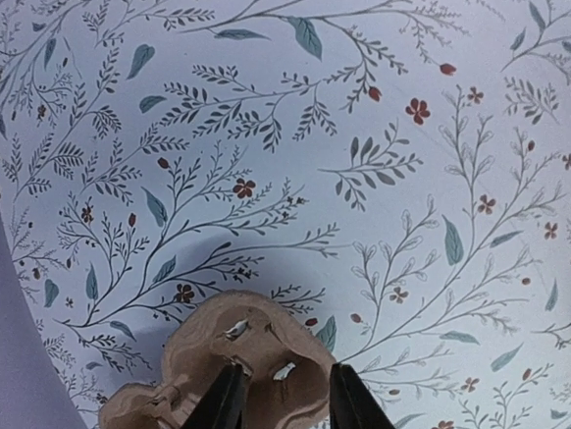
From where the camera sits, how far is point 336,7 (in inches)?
8.01

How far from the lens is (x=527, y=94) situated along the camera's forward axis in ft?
0.618

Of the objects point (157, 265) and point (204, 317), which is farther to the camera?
point (157, 265)

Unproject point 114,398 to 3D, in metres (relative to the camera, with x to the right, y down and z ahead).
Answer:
(-0.130, 0.140, 0.206)

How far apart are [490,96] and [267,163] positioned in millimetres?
164

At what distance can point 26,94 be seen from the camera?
24.7cm

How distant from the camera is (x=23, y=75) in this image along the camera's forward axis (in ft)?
0.809

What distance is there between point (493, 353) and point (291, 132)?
0.224 meters

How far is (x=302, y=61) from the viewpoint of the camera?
0.690 feet

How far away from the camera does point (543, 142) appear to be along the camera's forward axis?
7.48 inches

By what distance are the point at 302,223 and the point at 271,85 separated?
0.095 m

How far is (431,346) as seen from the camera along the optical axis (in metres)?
0.214

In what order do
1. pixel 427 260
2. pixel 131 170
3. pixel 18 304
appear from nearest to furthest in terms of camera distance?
pixel 427 260, pixel 131 170, pixel 18 304

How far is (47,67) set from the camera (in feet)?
0.791

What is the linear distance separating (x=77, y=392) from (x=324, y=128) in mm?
344

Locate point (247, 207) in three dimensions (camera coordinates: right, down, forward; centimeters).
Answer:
(-2.5, -0.5, 22.4)

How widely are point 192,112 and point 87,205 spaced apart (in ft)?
0.389

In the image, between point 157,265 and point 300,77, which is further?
point 157,265

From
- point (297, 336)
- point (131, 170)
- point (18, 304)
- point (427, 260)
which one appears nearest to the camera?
point (297, 336)

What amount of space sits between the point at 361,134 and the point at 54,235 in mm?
270

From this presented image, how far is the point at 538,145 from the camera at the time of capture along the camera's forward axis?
0.191m

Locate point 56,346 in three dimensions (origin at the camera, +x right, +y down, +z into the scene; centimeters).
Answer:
(-23.0, 13.3, 26.4)

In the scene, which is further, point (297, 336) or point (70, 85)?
point (70, 85)
